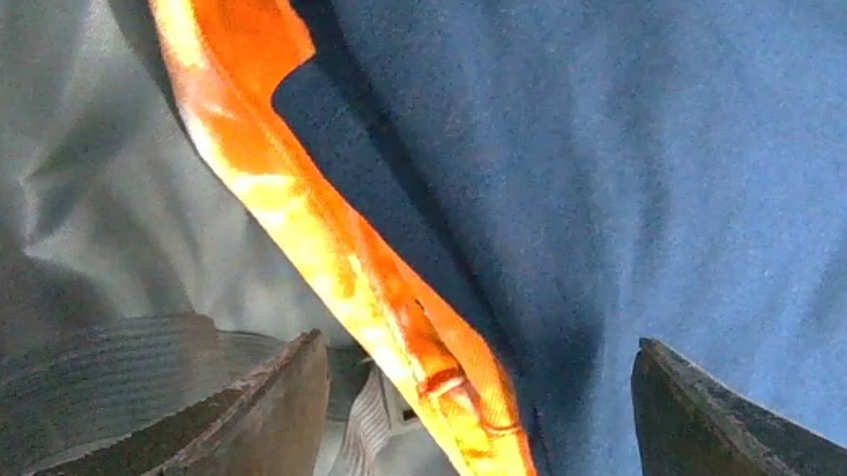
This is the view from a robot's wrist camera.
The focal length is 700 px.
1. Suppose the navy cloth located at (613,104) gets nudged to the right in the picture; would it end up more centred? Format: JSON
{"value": "no"}
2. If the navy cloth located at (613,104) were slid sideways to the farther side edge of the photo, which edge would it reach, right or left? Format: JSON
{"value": "left"}
